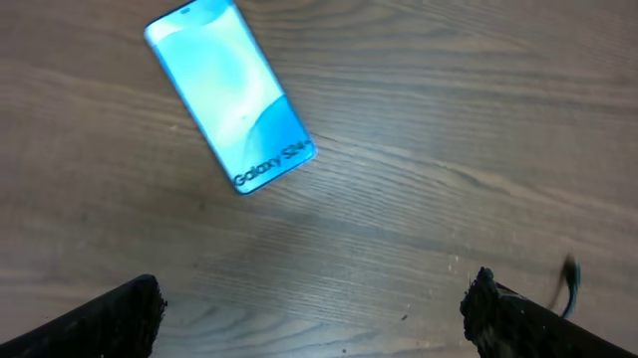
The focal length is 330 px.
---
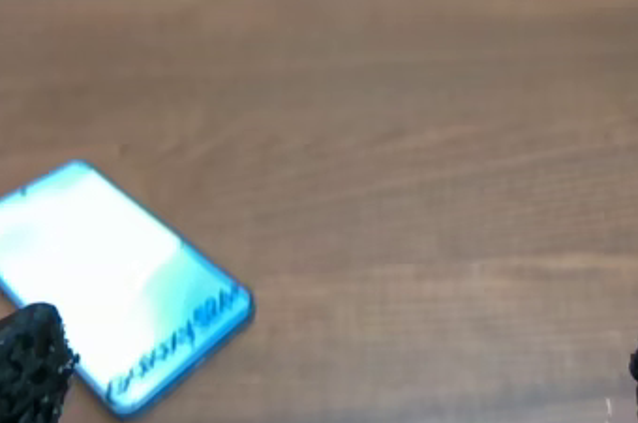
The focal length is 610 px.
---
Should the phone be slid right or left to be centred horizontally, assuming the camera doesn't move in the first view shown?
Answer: Right.
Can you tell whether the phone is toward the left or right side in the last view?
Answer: Left.
